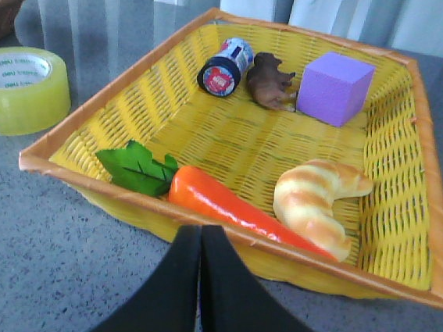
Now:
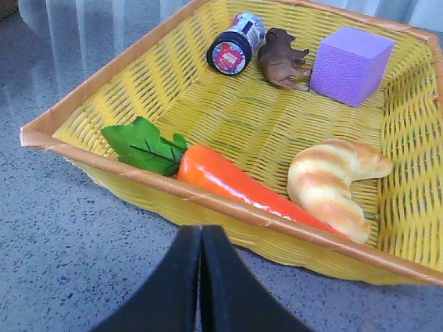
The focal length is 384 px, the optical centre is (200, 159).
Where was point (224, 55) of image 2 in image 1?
[214, 78]
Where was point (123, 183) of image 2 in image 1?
[117, 202]
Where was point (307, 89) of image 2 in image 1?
[293, 110]
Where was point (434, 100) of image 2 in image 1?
[412, 123]
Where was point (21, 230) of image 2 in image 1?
[17, 247]
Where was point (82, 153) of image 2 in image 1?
[77, 177]
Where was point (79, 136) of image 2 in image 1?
[74, 158]
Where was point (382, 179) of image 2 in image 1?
[363, 197]
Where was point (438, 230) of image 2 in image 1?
[413, 248]
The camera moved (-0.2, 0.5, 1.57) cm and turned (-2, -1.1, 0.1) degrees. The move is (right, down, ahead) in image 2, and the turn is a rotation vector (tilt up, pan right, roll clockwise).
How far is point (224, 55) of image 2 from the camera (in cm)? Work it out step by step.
Same point in image 1: (214, 78)
Lens distortion: small
Corrected for the turn = (214, 78) rotated by (2, 1.1, -0.1) degrees = (221, 64)
Shift in y = 64 - 55 = 9 px, too small to triangulate
Depth by eye ≈ 43.9 cm
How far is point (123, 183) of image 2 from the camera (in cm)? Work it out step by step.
Same point in image 1: (117, 202)
Lens distortion: small
Corrected for the turn = (117, 202) rotated by (2, 1.1, -0.1) degrees = (125, 188)
Shift in y = 188 - 183 = 5 px, too small to triangulate
Depth by eye ≈ 24.9 cm
